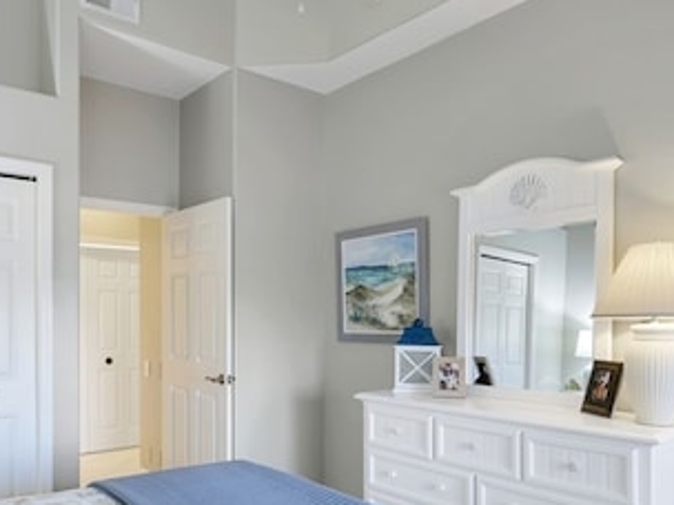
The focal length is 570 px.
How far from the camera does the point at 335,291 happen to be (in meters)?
3.93

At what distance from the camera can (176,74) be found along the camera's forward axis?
3796mm

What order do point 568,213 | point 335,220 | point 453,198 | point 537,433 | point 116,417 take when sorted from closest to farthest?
1. point 537,433
2. point 568,213
3. point 453,198
4. point 335,220
5. point 116,417

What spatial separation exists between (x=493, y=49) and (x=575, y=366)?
66.7 inches

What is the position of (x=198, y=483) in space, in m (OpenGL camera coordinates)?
(-0.46, -0.77, -1.75)

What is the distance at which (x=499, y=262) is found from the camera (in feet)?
10.2

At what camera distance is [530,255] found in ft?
9.85

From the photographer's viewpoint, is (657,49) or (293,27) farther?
(293,27)

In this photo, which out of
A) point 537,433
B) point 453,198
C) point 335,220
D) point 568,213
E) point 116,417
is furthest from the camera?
point 116,417

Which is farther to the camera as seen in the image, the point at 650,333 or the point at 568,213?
the point at 568,213

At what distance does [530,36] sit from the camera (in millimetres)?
3141

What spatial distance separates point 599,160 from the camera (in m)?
2.78

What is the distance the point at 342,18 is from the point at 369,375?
220 cm

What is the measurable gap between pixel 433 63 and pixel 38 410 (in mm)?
2963

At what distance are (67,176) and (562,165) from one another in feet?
8.16

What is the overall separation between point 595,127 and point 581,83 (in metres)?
0.23

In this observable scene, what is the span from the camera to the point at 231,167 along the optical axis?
144 inches

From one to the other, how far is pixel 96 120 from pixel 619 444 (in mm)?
3506

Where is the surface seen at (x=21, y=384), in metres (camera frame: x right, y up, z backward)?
(-1.66, -0.69, -2.70)

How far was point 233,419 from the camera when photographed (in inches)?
135

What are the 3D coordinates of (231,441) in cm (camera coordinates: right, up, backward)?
(-67, -120, -339)

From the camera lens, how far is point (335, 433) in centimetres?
381

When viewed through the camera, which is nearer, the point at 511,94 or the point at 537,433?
the point at 537,433
